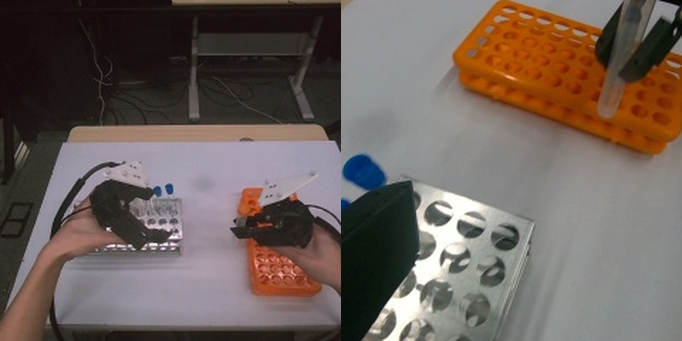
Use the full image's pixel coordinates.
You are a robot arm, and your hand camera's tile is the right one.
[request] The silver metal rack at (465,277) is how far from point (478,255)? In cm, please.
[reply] around 1.5cm
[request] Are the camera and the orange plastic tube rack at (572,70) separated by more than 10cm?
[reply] yes
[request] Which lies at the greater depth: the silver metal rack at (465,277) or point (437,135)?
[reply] point (437,135)
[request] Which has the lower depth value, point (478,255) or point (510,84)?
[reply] point (478,255)
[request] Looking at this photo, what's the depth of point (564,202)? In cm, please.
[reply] around 29.4cm
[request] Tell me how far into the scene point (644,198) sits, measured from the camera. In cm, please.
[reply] around 29.7cm
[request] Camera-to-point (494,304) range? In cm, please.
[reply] around 18.0cm
